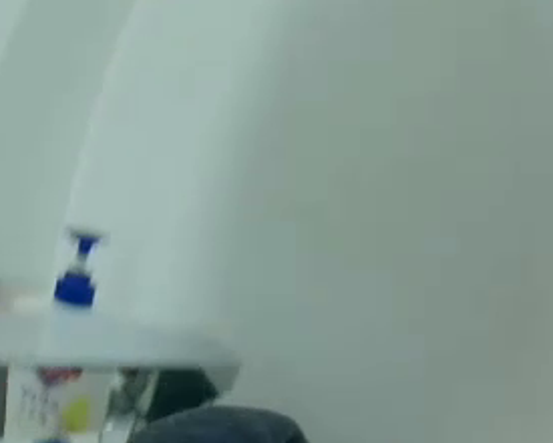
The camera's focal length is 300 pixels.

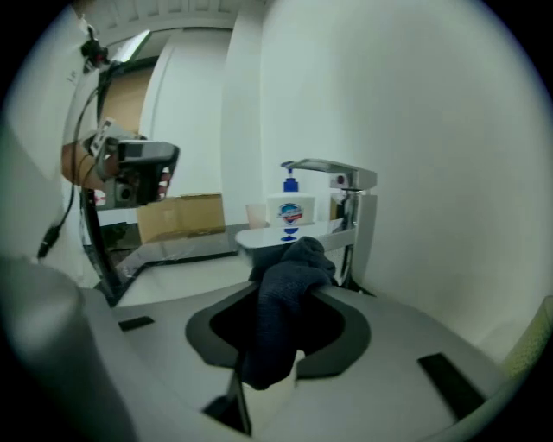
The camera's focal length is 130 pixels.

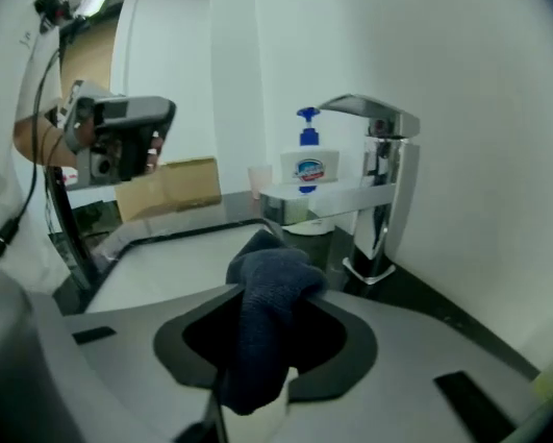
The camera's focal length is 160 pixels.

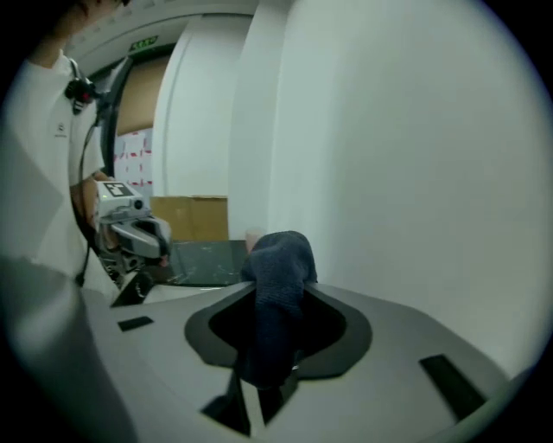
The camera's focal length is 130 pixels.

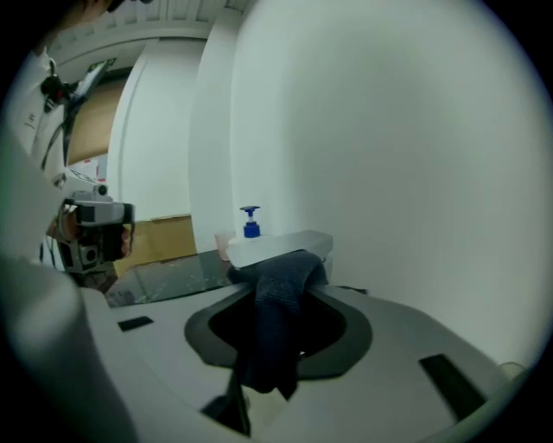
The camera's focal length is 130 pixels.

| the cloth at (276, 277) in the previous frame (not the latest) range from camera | 88 millimetres |
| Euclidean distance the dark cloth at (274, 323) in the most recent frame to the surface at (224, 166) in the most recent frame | 645 millimetres |
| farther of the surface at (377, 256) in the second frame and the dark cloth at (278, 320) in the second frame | the surface at (377, 256) in the second frame |
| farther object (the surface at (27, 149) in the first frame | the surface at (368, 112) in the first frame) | the surface at (27, 149) in the first frame |
